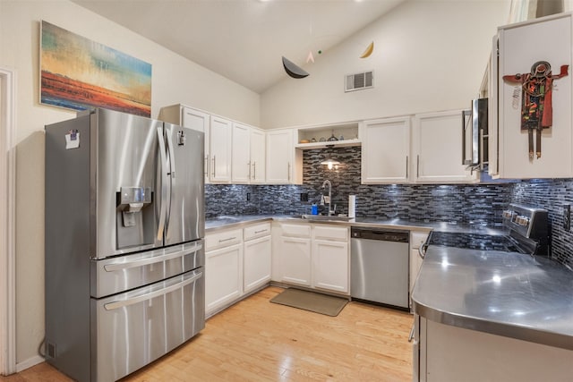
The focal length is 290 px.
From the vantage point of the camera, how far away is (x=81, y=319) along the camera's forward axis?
1.92 metres

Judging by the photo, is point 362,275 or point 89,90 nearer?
point 89,90

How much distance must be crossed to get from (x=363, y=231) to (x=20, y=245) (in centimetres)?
302

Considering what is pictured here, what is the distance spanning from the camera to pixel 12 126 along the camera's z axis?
6.72ft

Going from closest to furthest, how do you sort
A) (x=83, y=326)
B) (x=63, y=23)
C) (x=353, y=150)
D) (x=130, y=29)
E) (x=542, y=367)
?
(x=542, y=367), (x=83, y=326), (x=63, y=23), (x=130, y=29), (x=353, y=150)

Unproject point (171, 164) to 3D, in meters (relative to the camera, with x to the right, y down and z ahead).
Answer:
(-0.89, -0.21, 2.24)

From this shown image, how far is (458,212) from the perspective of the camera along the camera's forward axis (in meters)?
3.32

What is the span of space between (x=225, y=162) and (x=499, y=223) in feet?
10.2

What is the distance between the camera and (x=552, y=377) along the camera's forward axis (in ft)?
2.61

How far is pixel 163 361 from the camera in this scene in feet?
7.30

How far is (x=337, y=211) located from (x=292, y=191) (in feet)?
2.49

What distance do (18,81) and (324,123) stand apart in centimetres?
300

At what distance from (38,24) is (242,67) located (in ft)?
7.15

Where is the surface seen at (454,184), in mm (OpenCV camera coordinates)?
(1916, -72, 3316)

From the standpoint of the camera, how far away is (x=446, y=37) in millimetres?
3373

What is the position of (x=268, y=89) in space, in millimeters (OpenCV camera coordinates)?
(-289, -1607, 4574)

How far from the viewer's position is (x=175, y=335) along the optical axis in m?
2.31

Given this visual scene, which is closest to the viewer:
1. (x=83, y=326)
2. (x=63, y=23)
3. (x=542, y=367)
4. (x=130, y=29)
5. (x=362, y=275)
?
(x=542, y=367)

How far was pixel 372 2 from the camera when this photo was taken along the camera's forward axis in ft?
11.2

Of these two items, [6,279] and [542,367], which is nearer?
[542,367]

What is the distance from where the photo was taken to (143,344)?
207cm

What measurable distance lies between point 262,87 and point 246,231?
237cm

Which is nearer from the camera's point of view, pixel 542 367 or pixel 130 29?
pixel 542 367
